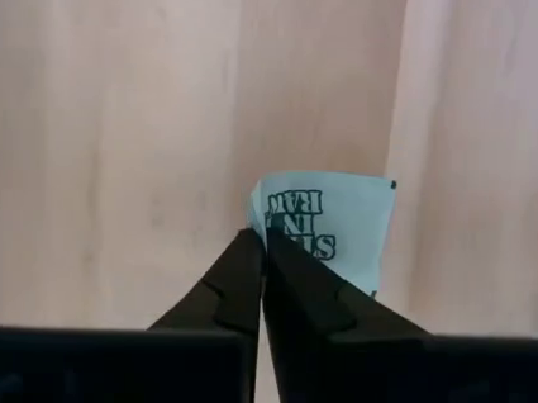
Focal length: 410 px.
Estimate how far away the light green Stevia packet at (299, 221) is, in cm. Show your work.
Real span ~ 3.7 cm
Edges: (248, 212), (385, 238)
Span in pixels = sqrt((385 - 248)**2 + (238 - 212)**2) = 139 px
Depth = focal length * real span / span in pixels = 410 * 3.7 / 139 = 10.9 cm
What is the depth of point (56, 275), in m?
0.153
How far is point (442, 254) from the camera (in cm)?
12.2
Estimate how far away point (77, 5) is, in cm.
13.7
